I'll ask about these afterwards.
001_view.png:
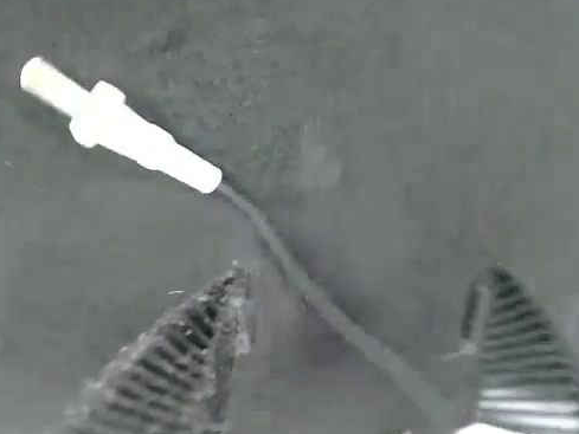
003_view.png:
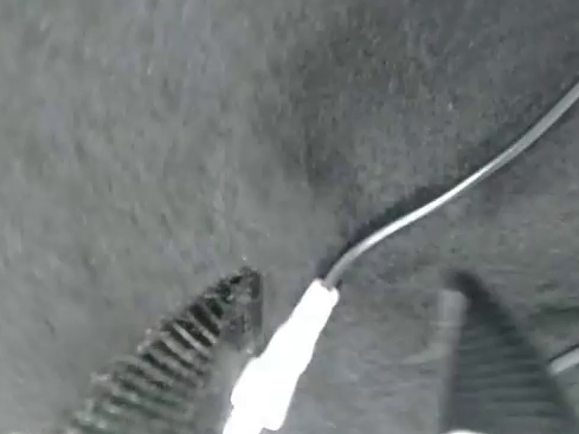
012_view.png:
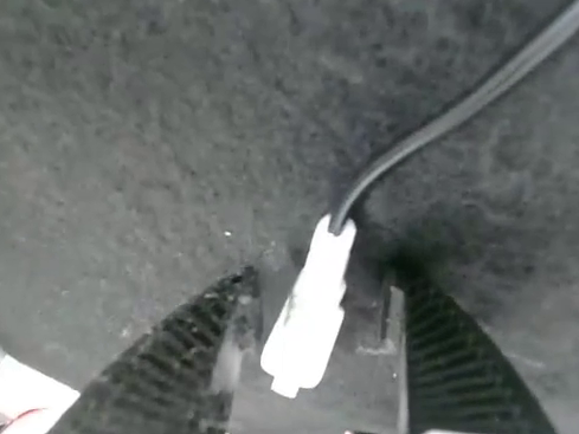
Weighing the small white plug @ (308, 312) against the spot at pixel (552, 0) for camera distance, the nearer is the spot at pixel (552, 0).
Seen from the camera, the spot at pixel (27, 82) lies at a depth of 10.8 centimetres.
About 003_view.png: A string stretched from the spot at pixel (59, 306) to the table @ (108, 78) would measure 7.0 centimetres.
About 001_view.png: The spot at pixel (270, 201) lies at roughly 15.7 centimetres from the camera.
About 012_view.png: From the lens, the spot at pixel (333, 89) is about 8.5 centimetres away.
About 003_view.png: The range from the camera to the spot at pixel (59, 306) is 15.9 centimetres.
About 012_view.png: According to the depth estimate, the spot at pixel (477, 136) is 8.2 centimetres from the camera.
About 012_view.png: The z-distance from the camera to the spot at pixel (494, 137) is 7.9 centimetres.
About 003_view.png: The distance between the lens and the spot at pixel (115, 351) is 16.4 centimetres.
